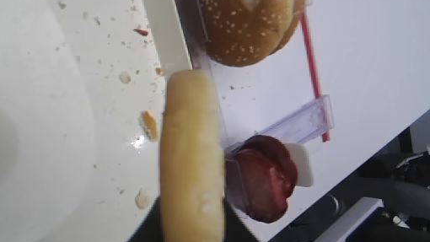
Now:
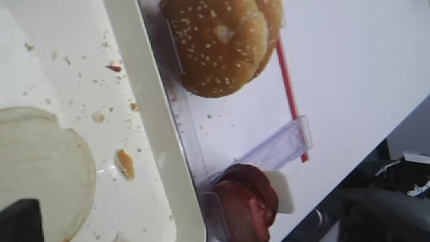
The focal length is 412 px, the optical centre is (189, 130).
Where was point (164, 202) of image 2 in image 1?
hidden
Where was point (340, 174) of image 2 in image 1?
[360, 157]
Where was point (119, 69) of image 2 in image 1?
[146, 33]
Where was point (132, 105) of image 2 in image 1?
[158, 70]
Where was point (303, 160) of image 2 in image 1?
[324, 140]
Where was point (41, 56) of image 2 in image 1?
[72, 14]
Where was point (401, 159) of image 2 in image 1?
[424, 153]
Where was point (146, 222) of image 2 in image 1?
hidden
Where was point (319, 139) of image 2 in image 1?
[341, 120]
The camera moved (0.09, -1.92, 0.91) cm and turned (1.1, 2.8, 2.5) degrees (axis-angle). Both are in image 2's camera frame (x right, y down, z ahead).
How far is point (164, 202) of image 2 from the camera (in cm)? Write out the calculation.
Match in image 1: hidden, so can't triangulate
Estimated depth ≈ 31.4 cm
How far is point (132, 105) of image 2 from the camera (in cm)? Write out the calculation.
Match in image 1: (158, 70)
Lens distortion: small
Corrected for the turn = (158, 70) rotated by (-1.1, -2.8, -2.5) degrees = (135, 80)
Disparity in y = 80 - 105 = -25 px
Pixels from centre = 80 - 130 = -50 px
Depth = (focal length × move down - pixels from centre × move ahead) / disparity = (412 × (-1.92) - (-50) × 0.91) / (-25) = (-791.04 - (-45.5)) / (-25) = -745.54 / (-25) = 29.8 cm
